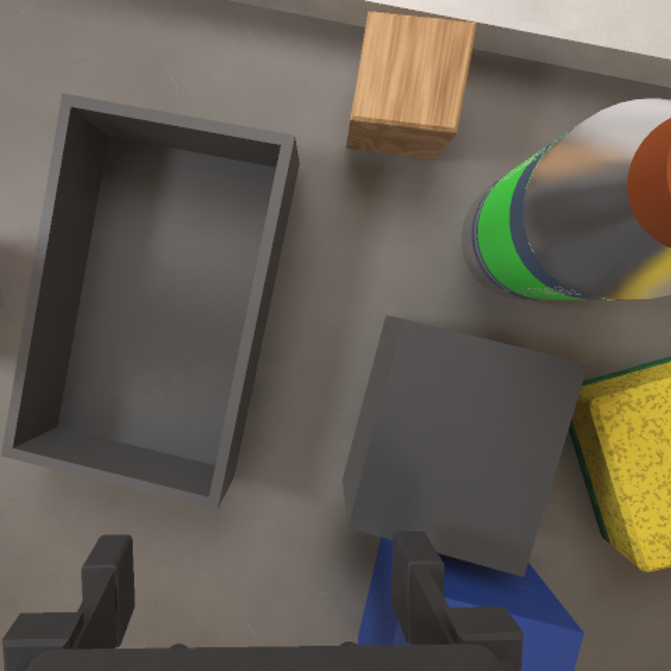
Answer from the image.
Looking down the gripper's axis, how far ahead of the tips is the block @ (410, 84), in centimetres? roughly 3.4 centimetres
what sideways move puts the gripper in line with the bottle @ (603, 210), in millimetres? 77 millimetres right
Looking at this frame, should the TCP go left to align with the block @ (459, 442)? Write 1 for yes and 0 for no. 0
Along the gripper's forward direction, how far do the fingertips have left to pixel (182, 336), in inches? roughly 2.8 inches
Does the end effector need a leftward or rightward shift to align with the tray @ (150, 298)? left
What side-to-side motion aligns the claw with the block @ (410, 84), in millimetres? 49 millimetres right
